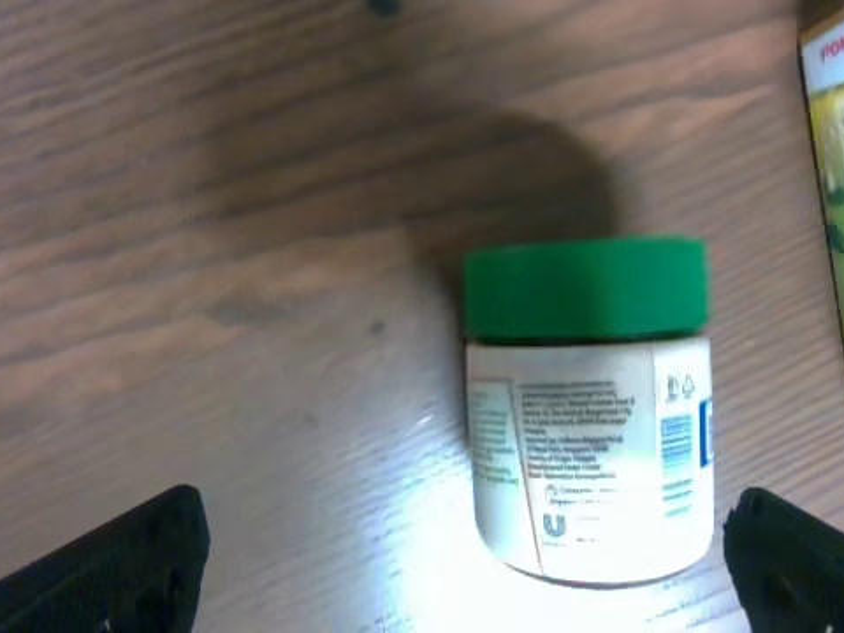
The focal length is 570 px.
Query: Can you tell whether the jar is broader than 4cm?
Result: yes
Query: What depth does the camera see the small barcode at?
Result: ~13.6cm
